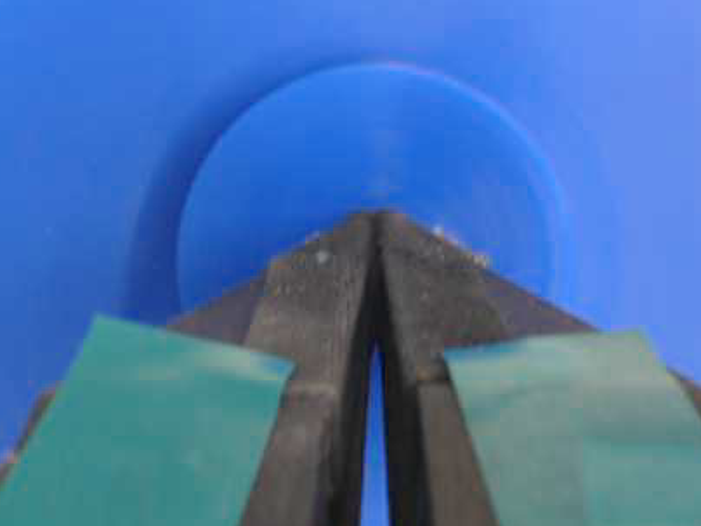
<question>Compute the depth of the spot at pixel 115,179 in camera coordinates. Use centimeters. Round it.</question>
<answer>16 cm</answer>
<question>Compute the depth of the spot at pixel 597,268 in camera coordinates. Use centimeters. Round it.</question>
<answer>16 cm</answer>
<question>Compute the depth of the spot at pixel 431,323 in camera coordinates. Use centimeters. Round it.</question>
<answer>10 cm</answer>
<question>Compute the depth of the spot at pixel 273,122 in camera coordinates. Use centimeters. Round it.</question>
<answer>16 cm</answer>
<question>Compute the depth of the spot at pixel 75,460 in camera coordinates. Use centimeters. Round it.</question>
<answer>7 cm</answer>
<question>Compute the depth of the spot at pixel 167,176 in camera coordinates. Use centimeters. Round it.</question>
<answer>16 cm</answer>
